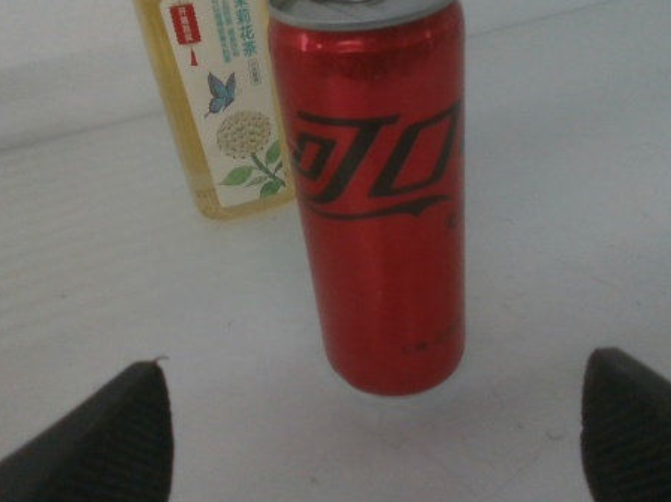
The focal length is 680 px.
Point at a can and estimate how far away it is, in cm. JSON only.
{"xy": [381, 175], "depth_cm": 19.4}
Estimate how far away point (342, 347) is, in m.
0.250
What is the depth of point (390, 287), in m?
0.221
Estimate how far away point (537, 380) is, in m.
0.257
